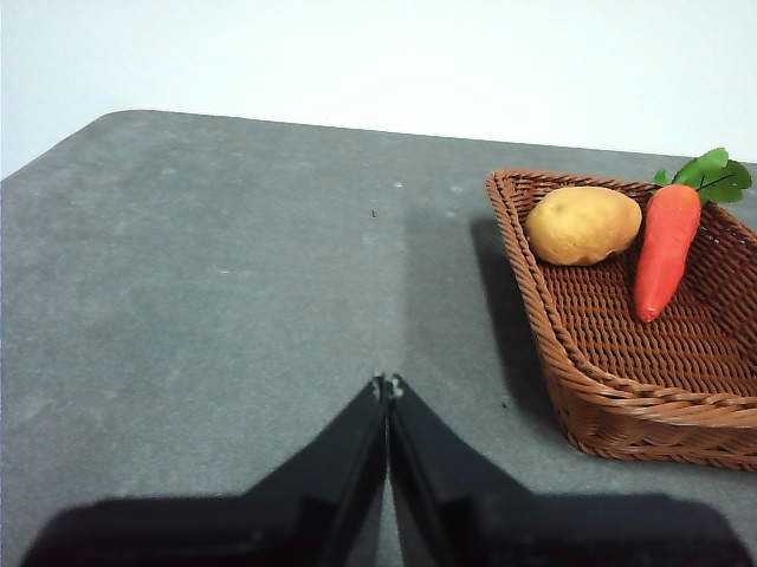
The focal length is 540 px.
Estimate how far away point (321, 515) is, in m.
0.065
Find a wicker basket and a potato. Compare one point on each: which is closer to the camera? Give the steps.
Wicker basket: at (660, 390), depth: about 23.3 cm
Potato: at (580, 225), depth: about 40.4 cm
Comparison: 23.3 < 40.4
Closer to the camera: wicker basket
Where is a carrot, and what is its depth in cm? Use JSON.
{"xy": [674, 207], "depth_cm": 41.5}
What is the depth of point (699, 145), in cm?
77.4
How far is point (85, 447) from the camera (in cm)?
25.3
